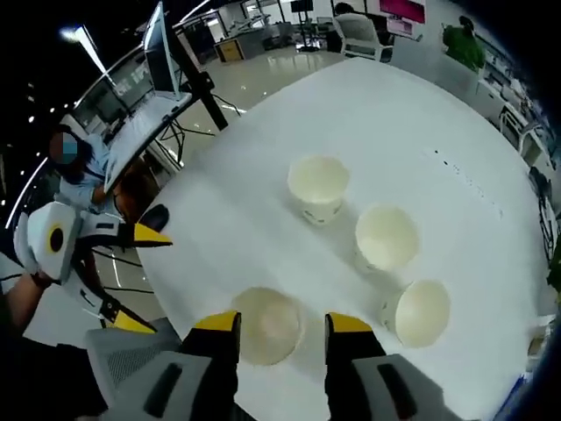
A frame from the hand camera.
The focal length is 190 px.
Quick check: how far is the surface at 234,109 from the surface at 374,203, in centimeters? Straight line: 211.5 centimeters.
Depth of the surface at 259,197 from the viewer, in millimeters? 308 millimeters.
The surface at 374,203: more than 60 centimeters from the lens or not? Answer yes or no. no
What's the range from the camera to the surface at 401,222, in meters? 0.163 meters or so.
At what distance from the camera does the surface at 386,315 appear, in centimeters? Somewhere near 16.7 centimeters.
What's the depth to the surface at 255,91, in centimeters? About 185.7 centimeters.
